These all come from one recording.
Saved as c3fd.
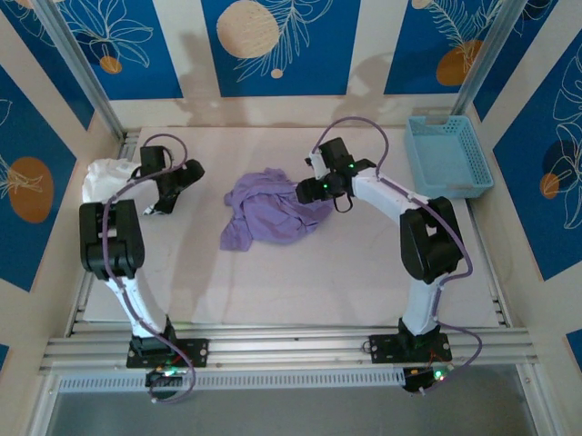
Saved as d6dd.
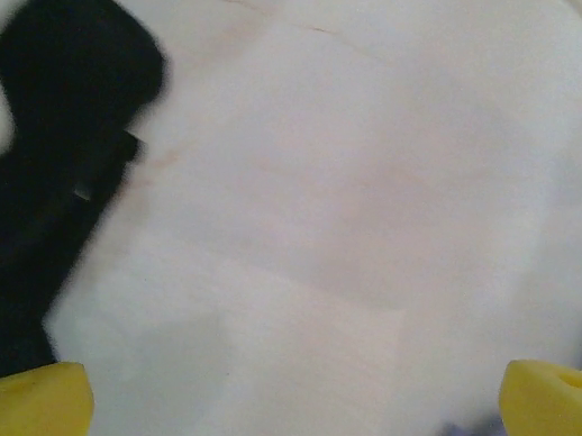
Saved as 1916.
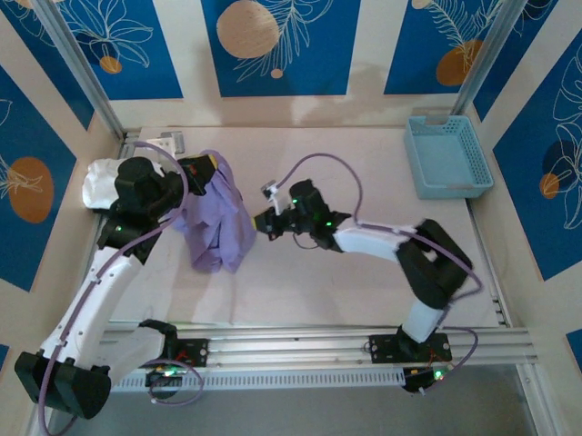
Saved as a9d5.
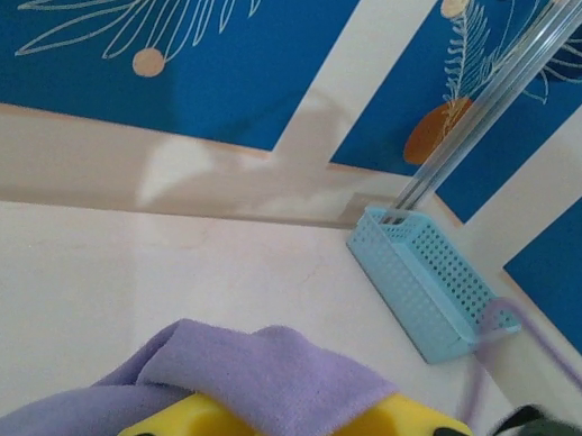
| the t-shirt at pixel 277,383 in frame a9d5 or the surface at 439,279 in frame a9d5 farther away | the surface at 439,279 in frame a9d5 |
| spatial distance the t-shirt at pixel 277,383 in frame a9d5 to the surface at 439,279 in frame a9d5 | 89.1 cm |
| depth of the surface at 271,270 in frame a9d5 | 68.4 cm |
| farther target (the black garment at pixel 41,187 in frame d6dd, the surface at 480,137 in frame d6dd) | the surface at 480,137 in frame d6dd |
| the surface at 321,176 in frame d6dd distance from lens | 18.1 cm |
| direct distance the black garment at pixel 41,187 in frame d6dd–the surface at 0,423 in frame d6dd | 5.6 cm |
